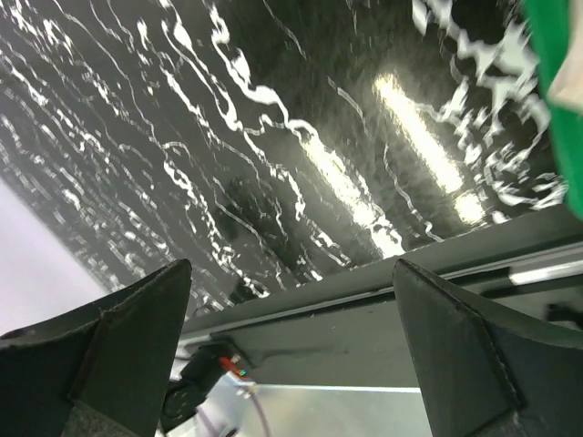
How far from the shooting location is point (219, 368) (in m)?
0.62

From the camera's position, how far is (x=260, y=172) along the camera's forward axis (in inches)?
13.18

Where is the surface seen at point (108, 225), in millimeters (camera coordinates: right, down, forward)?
(-310, 5, 590)

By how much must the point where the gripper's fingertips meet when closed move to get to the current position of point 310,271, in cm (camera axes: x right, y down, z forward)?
(1.8, 3.3, 23.1)

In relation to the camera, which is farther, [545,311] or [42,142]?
[42,142]

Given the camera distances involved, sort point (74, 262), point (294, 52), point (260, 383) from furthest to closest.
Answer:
point (74, 262)
point (260, 383)
point (294, 52)

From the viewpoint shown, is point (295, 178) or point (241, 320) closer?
point (295, 178)

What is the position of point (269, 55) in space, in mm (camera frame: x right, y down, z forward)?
(-19, -123, 262)

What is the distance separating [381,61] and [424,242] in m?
0.14

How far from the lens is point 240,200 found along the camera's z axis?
374 mm

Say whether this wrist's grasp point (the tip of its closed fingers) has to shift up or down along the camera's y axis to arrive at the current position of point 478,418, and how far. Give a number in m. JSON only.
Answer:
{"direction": "down", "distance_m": 0.027}

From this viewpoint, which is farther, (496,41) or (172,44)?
(172,44)

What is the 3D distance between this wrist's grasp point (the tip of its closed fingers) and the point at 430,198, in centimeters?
15.3

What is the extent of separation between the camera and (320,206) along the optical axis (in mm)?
319

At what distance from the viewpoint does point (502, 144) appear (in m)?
0.21

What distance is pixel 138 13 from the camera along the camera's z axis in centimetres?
30.3

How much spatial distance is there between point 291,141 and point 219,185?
0.383ft

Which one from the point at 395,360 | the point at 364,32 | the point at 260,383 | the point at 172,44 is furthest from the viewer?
the point at 260,383

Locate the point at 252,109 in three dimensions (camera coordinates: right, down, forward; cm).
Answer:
(-3.5, -9.4, 29.7)

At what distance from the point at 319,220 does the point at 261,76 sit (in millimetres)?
133

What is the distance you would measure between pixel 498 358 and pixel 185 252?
472mm

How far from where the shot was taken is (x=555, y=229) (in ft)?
0.75

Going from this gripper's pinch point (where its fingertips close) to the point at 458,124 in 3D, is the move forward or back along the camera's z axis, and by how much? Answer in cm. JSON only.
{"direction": "forward", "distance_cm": 7.1}

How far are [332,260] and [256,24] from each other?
215 mm

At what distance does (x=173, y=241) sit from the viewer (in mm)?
503

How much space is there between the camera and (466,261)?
27.6cm

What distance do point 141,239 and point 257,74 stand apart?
14.82 inches
